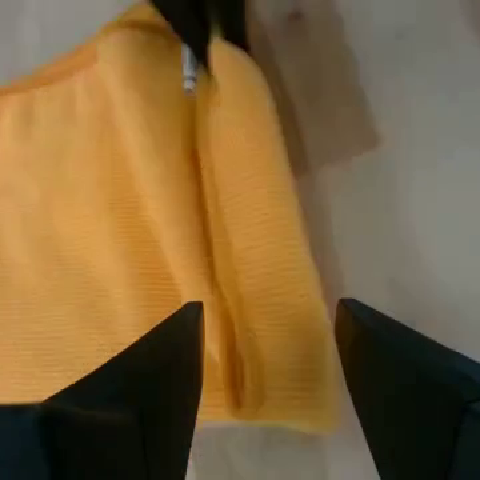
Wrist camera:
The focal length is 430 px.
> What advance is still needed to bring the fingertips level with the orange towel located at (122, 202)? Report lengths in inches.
Approximately 2.8 in.
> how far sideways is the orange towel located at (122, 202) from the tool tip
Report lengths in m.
Left 0.052 m.
